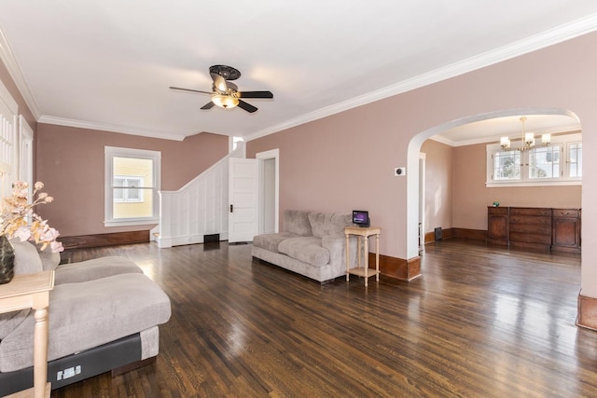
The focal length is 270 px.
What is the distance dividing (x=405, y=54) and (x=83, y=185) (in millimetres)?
7174

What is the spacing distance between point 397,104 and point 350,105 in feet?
2.86

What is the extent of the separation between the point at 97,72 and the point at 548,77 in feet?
17.3

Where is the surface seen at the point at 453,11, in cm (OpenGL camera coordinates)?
(136, 164, -236)

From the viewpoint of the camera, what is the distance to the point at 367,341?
2287 mm

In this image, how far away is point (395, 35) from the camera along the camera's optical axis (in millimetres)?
2727

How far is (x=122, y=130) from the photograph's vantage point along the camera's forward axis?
6.68 meters

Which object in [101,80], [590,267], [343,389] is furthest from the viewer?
[101,80]

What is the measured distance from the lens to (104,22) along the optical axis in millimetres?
2521

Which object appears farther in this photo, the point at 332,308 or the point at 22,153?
the point at 22,153

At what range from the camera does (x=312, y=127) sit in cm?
536

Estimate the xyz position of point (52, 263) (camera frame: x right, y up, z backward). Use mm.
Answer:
(-2417, -633, -2648)

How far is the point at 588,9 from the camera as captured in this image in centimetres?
234

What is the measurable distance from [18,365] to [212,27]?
2.90 meters

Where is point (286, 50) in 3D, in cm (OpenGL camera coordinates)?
(-13, 166, -301)

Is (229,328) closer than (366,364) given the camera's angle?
No

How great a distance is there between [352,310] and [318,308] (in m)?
0.36

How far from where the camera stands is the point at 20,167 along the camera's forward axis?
4.18m

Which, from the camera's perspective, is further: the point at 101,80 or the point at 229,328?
the point at 101,80

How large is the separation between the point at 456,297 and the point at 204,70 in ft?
13.8

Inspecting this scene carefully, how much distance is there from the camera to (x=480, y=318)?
2.71 meters

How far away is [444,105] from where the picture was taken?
3455mm

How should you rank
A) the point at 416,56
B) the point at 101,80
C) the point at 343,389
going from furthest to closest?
the point at 101,80
the point at 416,56
the point at 343,389
